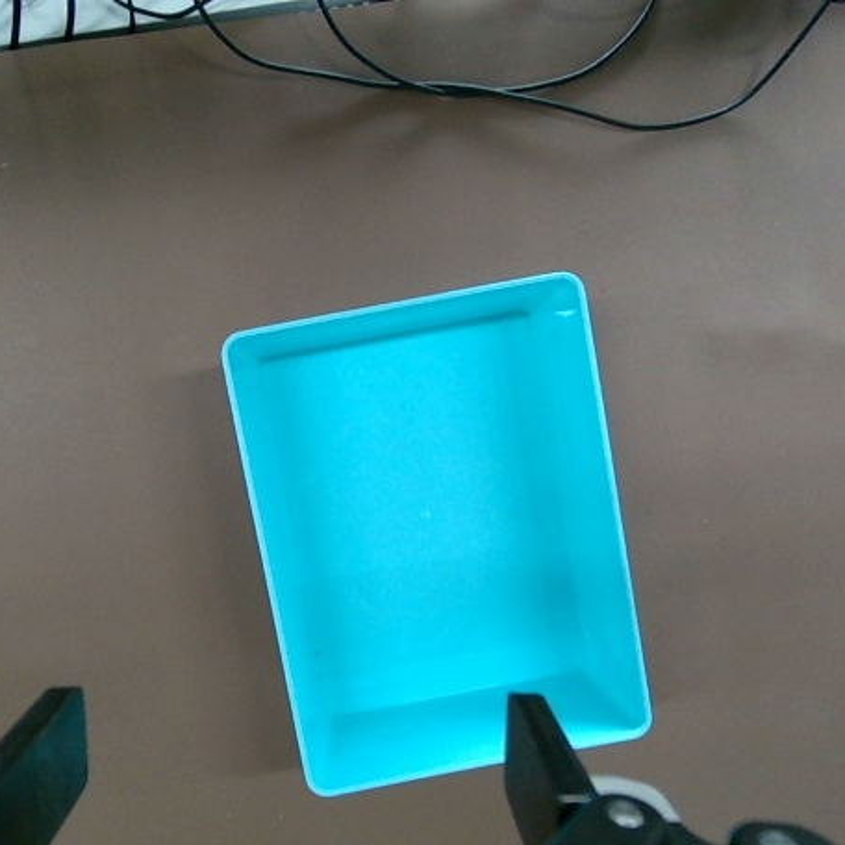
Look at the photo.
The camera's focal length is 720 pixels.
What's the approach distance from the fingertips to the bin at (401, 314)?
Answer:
around 34.2 cm
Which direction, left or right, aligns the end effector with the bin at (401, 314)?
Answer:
right
